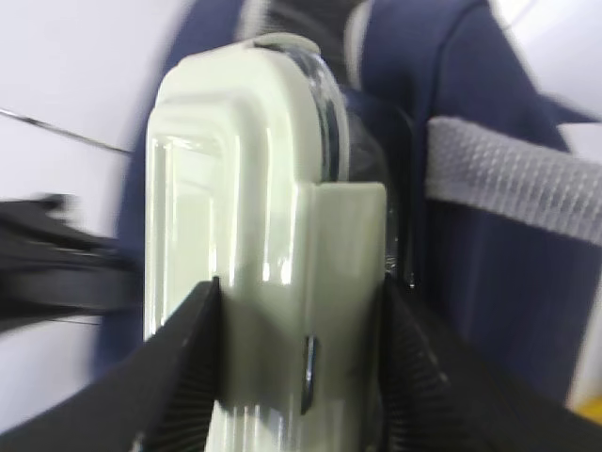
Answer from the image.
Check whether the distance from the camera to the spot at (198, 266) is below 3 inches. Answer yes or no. no
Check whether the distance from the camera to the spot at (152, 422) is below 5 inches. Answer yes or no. yes
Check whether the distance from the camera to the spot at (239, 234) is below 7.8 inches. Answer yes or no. yes
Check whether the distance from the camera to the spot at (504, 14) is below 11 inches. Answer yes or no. no
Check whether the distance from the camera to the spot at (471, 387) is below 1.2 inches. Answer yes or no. no
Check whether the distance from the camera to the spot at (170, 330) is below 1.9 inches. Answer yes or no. no
